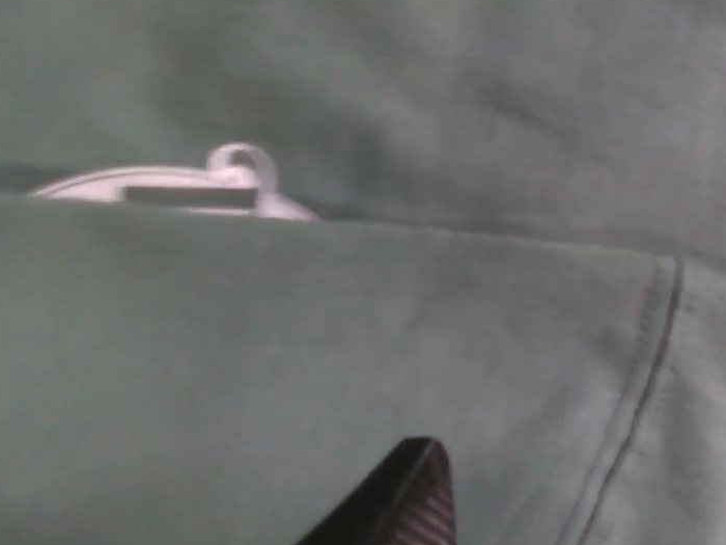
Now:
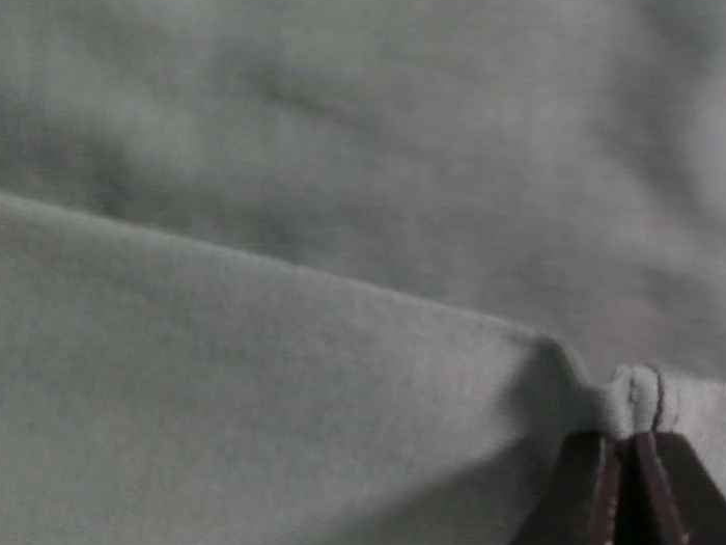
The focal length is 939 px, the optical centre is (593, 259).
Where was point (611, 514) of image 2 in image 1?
on the gripper
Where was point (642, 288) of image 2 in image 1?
out of view
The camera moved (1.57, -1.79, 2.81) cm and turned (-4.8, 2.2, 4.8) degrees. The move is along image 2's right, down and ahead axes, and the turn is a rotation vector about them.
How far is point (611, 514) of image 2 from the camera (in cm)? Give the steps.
Same point in image 1: it moves with the camera, so can't triangulate
Depth by eye ~ 9.4 cm
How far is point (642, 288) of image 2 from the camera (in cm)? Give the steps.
Same point in image 1: out of view, so can't triangulate
Depth by eye ~ 13.7 cm
